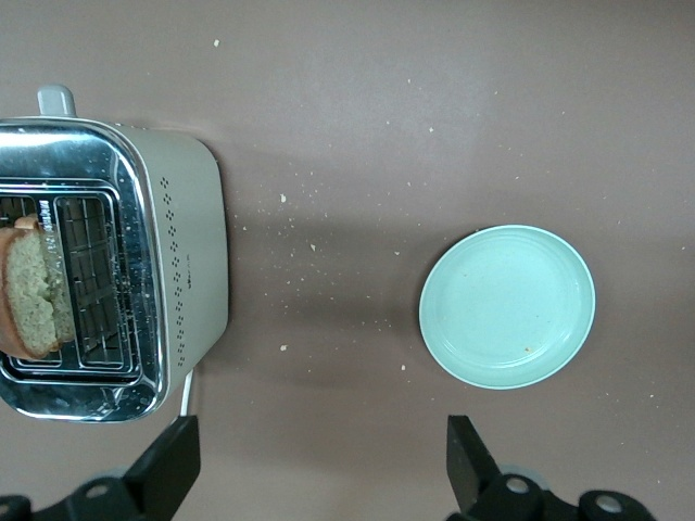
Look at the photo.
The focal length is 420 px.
How far must I push the gripper forward so the fingertips line up with the bread at (35, 304)? roughly 148 millimeters
How far in front of the end effector tip, along its axis, is the blue plate at (507, 301)? roughly 332 millimeters
how far left or right do the fingers have to go to be in line with the bread at (35, 304) left 225 millimeters
Measure the sideways offset of the toaster at (124, 198) from the jaws. left 155 millimeters
Which way, and how far, should the hand shift sideways to be centered on the blue plate at (507, 301)? right 195 millimeters
